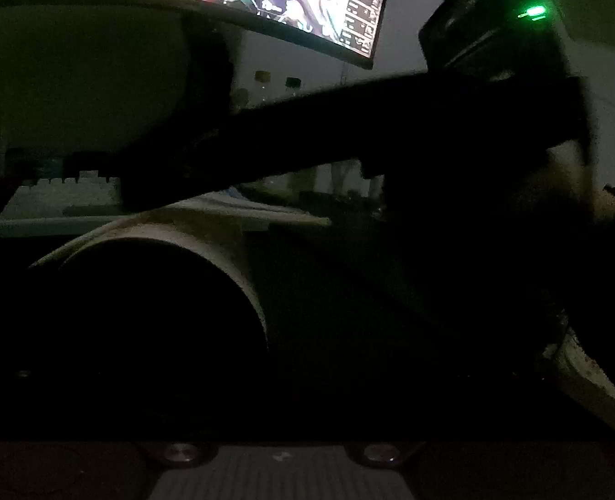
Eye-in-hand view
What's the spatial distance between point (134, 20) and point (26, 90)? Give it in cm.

roughly 22.3 centimetres

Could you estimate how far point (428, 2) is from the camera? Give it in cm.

roughly 73.0 centimetres

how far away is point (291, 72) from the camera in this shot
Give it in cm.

roughly 65.0 centimetres

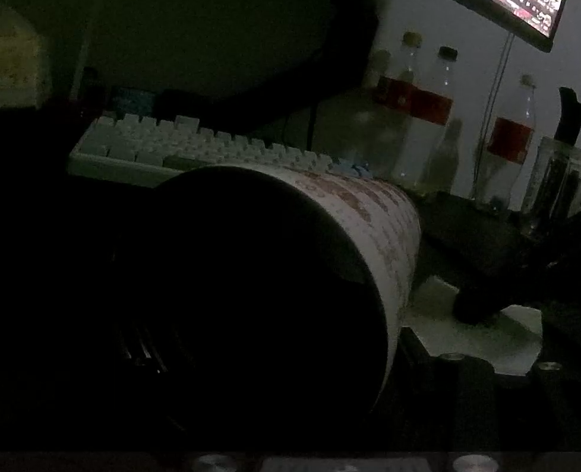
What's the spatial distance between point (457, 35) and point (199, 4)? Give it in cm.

roughly 42.6 centimetres

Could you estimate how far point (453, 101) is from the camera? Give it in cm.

roughly 70.8 centimetres

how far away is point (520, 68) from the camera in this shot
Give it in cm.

roughly 70.1 centimetres

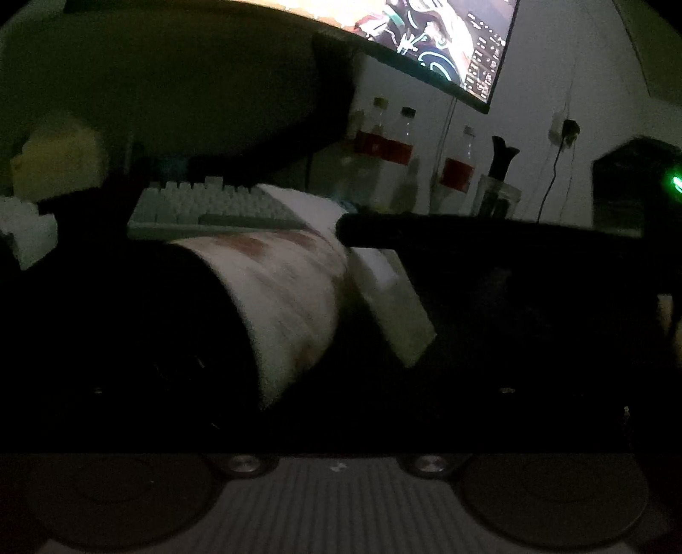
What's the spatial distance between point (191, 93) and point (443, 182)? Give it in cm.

roughly 55.0 centimetres

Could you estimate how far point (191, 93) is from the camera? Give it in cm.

roughly 43.1 centimetres

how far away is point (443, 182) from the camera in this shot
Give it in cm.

roughly 65.0 centimetres

